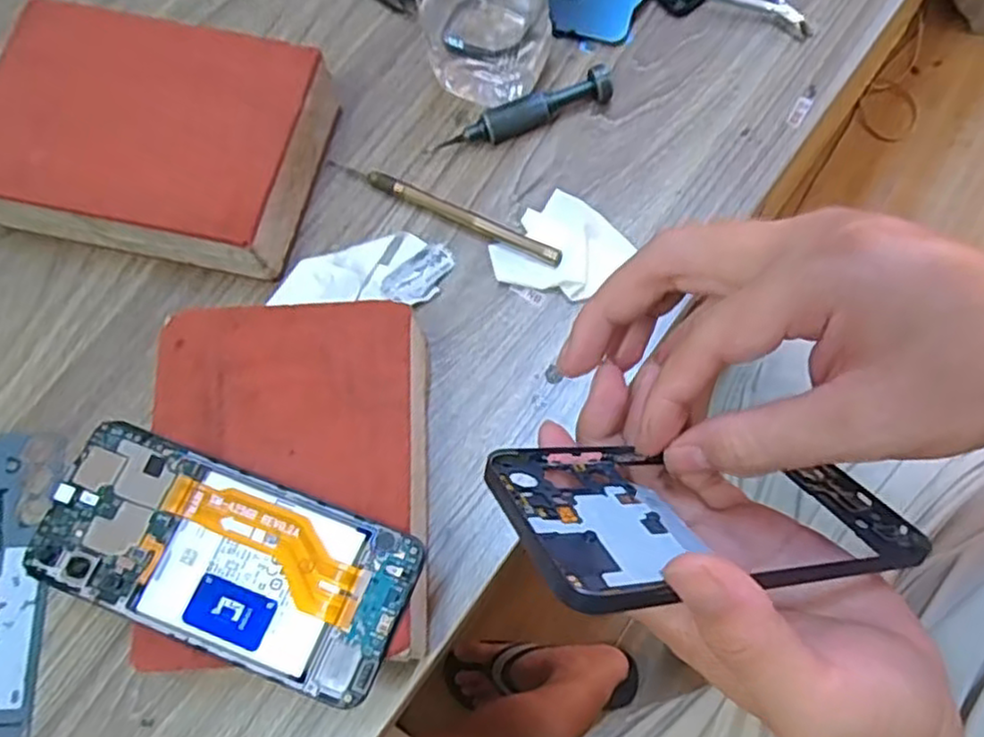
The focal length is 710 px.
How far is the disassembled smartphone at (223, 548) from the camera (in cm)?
29.6
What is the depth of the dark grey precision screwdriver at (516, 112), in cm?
38.6
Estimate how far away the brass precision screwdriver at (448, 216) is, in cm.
38.0
